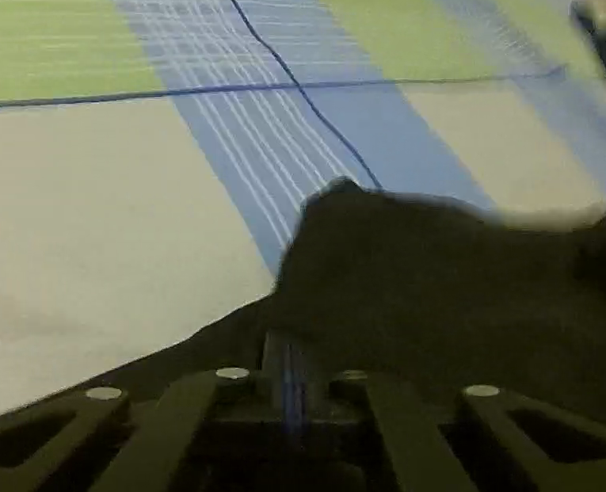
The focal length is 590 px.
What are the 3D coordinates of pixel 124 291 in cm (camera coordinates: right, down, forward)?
(-4.9, 1.3, 16.0)

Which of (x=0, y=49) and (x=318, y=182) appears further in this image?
(x=318, y=182)

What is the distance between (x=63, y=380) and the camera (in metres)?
0.136

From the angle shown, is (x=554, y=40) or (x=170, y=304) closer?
(x=170, y=304)

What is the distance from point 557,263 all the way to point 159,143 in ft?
0.517

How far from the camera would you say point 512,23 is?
20.12 inches

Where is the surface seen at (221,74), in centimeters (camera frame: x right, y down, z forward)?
(-3.4, -7.1, 24.3)

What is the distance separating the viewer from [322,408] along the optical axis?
0.343ft

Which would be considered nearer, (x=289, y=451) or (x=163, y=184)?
(x=289, y=451)

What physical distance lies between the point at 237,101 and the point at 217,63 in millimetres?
23

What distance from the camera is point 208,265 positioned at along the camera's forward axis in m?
0.180

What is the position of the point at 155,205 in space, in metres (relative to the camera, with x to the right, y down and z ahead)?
(-0.046, -0.012, 0.183)

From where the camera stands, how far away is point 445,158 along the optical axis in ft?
0.962

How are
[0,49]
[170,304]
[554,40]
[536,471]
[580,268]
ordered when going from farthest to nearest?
[554,40], [580,268], [0,49], [170,304], [536,471]

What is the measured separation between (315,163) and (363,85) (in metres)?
0.081

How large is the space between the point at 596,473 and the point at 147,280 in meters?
0.129

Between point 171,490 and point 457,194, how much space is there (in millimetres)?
232

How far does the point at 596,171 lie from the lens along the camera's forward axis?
1.295ft

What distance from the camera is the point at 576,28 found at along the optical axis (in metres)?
0.654

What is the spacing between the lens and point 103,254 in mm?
163

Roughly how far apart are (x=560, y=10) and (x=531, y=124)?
40.6 centimetres

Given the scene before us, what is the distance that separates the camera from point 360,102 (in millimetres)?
284

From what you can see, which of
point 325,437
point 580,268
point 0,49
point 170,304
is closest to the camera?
point 325,437
